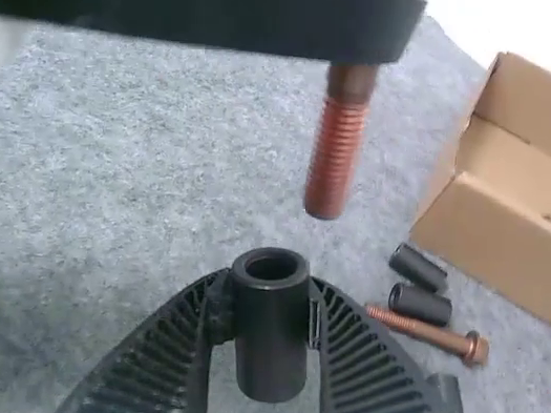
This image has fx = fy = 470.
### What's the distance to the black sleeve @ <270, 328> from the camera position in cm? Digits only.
11.8

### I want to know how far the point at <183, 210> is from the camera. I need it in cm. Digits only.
29.5

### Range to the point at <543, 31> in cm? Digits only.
45.5

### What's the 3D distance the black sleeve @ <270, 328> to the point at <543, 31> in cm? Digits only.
47.4

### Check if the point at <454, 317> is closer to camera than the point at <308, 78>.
Yes.

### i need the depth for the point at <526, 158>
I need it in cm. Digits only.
41.9

